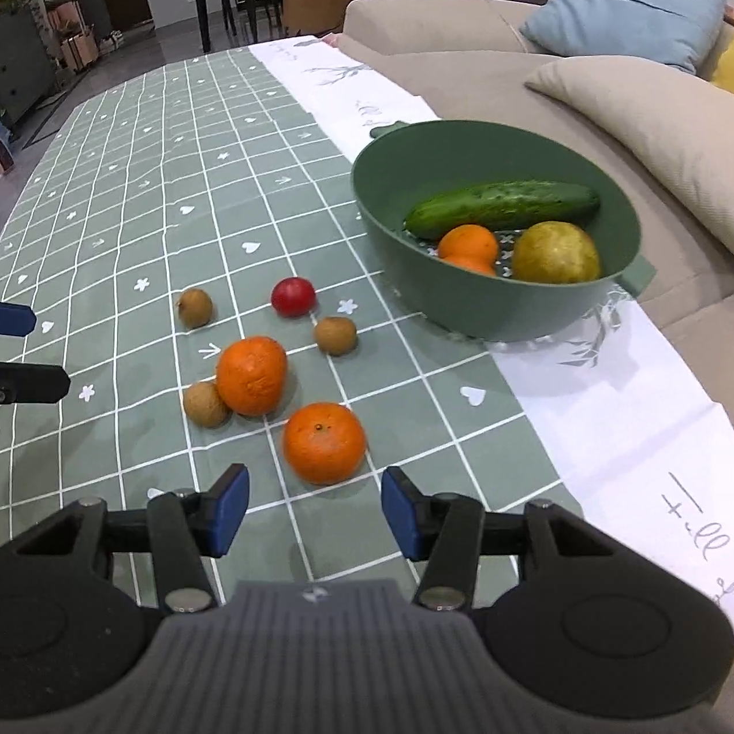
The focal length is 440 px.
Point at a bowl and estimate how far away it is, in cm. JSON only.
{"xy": [410, 164], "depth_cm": 30.3}
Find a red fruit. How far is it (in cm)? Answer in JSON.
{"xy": [295, 294], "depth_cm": 28.4}
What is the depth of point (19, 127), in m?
2.253
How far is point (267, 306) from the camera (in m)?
0.309
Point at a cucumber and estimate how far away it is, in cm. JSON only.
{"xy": [500, 205], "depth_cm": 27.4}
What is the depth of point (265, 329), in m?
0.297
